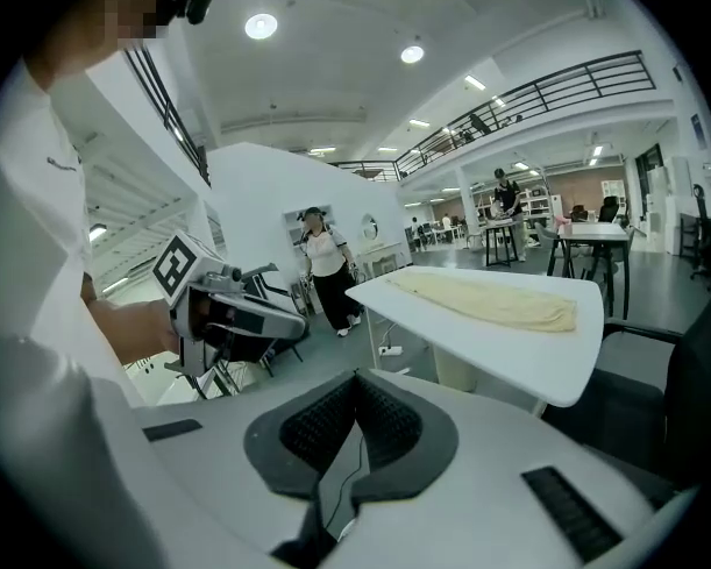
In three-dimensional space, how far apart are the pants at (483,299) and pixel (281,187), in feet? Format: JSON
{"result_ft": 12.0}
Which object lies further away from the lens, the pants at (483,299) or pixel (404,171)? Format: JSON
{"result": "pixel (404,171)"}
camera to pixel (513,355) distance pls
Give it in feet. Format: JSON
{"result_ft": 1.0}
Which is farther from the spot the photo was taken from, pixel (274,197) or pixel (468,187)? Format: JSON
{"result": "pixel (468,187)"}
